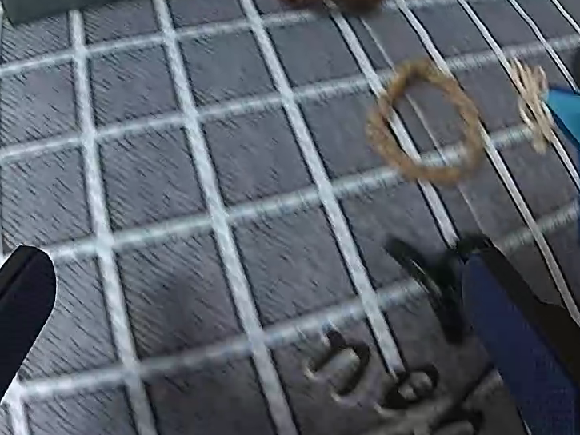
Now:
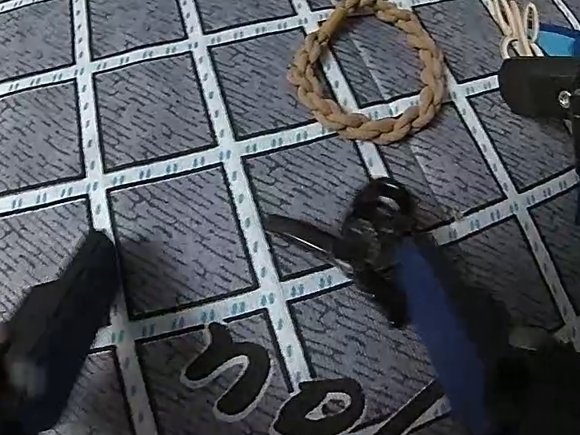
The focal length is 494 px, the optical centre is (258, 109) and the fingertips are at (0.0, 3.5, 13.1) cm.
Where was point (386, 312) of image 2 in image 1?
[451, 312]
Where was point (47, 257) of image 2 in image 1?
[182, 282]
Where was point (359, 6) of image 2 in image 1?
[415, 73]
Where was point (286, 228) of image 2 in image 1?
[377, 253]
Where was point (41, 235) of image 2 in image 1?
[173, 263]
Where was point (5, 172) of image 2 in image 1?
[129, 208]
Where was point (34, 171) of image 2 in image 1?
[159, 207]
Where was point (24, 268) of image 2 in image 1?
[161, 293]
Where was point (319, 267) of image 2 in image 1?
[400, 280]
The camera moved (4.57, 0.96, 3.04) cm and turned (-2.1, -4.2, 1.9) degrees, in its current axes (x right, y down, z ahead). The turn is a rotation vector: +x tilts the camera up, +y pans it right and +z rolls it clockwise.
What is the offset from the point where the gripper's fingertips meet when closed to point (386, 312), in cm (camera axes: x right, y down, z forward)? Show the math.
In image 1: (451, 312)
Lens distortion: too large to triangulate
Depth by eye: about 11.4 cm
Right of the camera: about 3.2 cm
Down from the camera: about 5.1 cm
Offset = (right, down, depth) - fingertips = (3.2, 5.1, 11.4) - (0.0, 3.5, 13.1) = (3.2, 1.6, -1.7) cm
Would the fingertips close on that exact spot? maybe
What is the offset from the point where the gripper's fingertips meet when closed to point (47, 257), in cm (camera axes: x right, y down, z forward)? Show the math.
In image 1: (182, 282)
Lens distortion: too large to triangulate
Depth by eye: about 12.1 cm
Right of the camera: about -5.7 cm
Down from the camera: about 4.0 cm
Offset = (right, down, depth) - fingertips = (-5.7, 4.0, 12.1) - (0.0, 3.5, 13.1) = (-5.7, 0.5, -1.0) cm
Would the fingertips close on that exact spot? no
